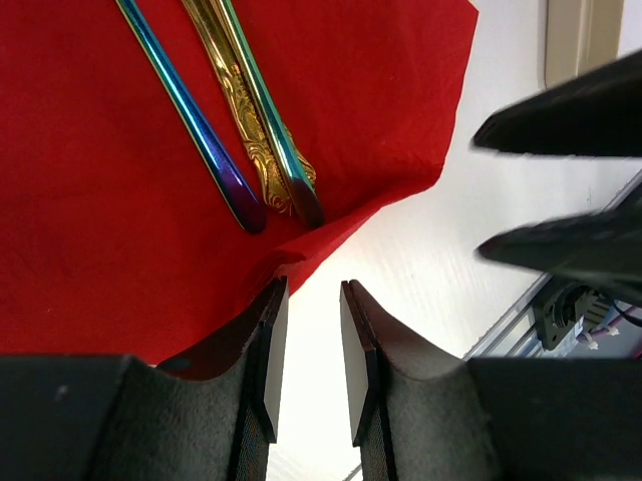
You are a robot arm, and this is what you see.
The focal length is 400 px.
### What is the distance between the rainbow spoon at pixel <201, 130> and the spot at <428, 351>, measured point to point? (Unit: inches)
Best guess: 4.3 in.

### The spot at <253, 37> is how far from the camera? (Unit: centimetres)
It's roughly 14.3 cm from the lens.

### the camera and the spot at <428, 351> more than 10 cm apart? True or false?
False

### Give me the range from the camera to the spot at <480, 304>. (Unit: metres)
That's 0.285 m.

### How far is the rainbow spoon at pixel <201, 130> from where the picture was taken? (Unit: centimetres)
14.3 cm from the camera.

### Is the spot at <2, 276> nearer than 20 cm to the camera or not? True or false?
True

